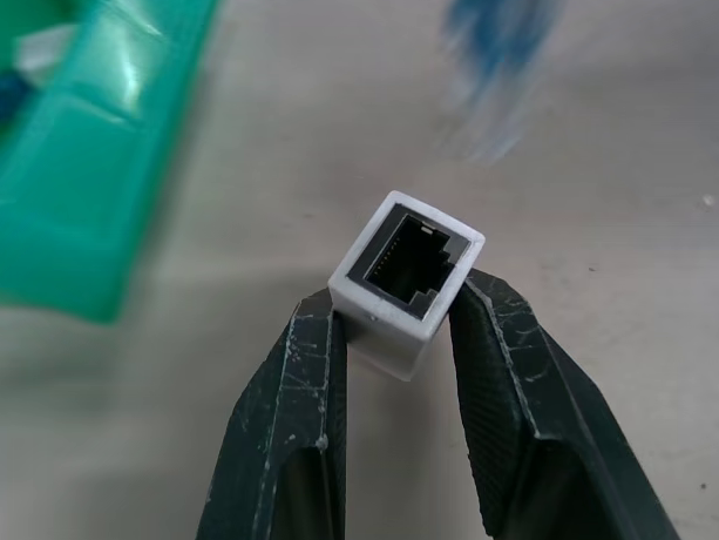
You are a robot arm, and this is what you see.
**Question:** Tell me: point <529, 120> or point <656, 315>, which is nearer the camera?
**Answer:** point <656, 315>

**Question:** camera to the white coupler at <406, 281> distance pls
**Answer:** 8.7 centimeters

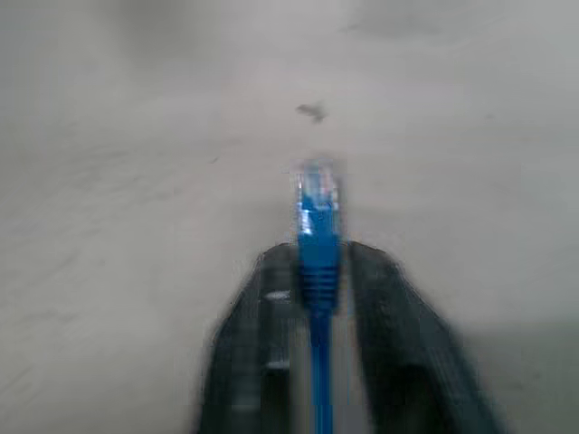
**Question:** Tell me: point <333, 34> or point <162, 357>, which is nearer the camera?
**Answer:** point <162, 357>

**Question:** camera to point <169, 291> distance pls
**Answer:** 9.6 centimeters

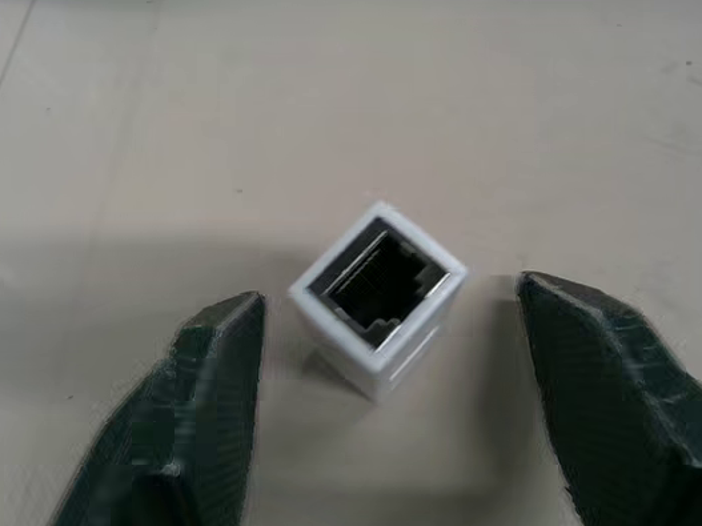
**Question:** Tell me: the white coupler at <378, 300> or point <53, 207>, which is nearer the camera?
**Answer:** the white coupler at <378, 300>

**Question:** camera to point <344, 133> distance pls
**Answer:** 12.4 centimeters

